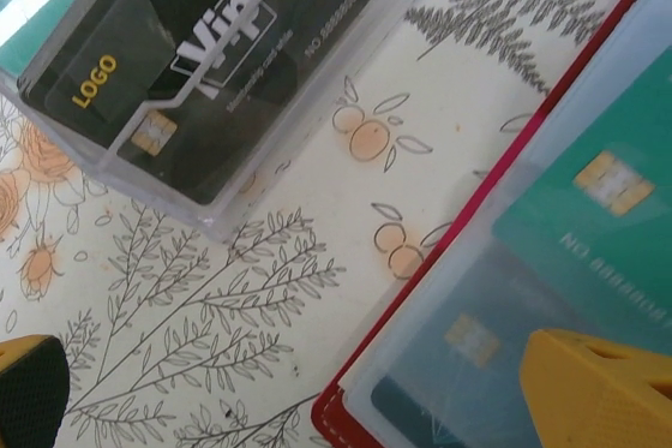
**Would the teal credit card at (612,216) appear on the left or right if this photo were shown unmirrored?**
right

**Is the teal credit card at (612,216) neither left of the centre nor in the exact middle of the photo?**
yes

